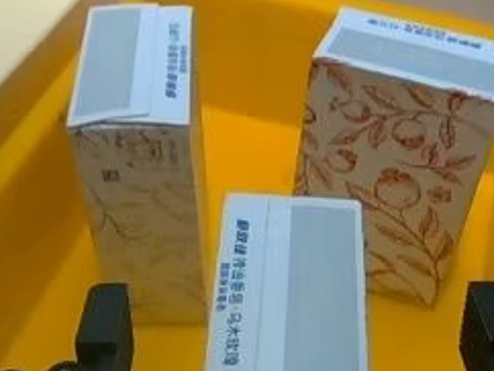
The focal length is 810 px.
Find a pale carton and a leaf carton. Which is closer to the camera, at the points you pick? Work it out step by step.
Pale carton: at (135, 160), depth ≈ 22.9 cm
Leaf carton: at (409, 151), depth ≈ 26.0 cm
Comparison: 22.9 < 26.0
Closer: pale carton
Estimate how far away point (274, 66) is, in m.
0.350
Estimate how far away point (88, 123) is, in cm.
22.4
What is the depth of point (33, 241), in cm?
27.7
